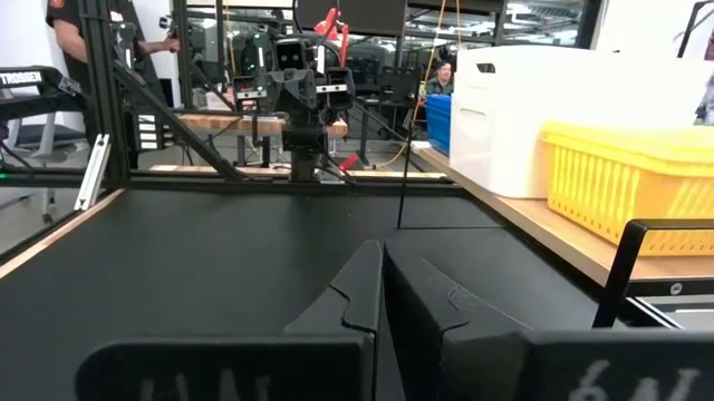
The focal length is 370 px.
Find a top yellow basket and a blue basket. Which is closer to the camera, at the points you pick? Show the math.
Top yellow basket: pixel (628, 173), depth: about 22.1 cm
Blue basket: pixel (437, 104), depth: about 47.4 cm
Depths: 22.1 < 47.4
Closer to the camera: top yellow basket
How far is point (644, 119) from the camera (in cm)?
30.6
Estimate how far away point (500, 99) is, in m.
0.305
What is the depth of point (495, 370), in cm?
4.2
